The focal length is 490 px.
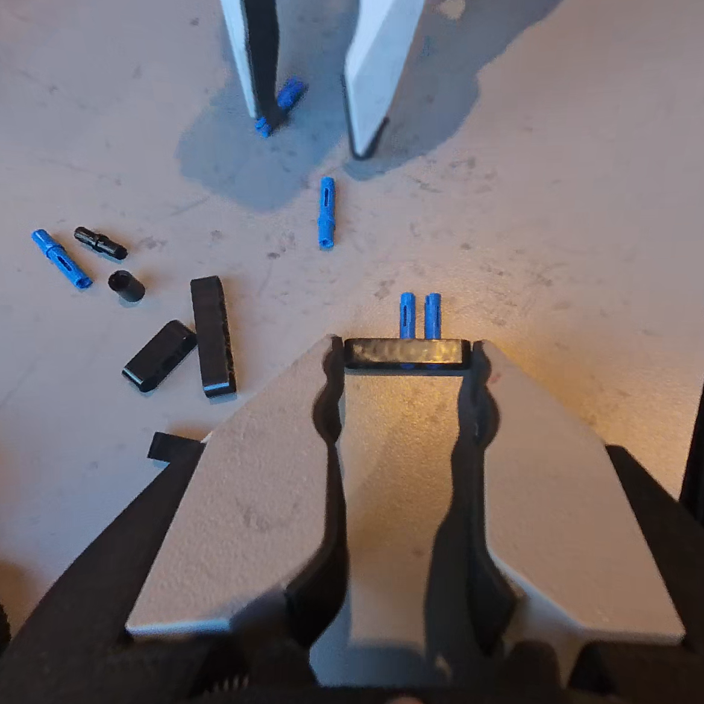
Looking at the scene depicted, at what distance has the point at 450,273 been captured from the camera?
16.1 centimetres

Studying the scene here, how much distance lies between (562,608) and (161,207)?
0.563ft

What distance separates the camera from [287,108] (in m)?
0.187

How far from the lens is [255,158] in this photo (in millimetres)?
183

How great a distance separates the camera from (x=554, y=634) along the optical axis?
0.058 metres

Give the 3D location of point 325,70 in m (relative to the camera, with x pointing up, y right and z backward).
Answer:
(0.102, -0.007, -0.192)

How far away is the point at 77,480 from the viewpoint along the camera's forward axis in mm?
152

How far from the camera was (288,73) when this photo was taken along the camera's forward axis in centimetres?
19.3

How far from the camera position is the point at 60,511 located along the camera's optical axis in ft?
0.491

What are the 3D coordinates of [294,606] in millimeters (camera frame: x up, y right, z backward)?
(-36, -7, -67)

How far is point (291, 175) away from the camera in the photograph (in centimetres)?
17.9

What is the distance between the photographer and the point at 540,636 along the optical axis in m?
0.060

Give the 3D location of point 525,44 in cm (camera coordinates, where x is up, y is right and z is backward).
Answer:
(11.5, 6.8, -18.8)
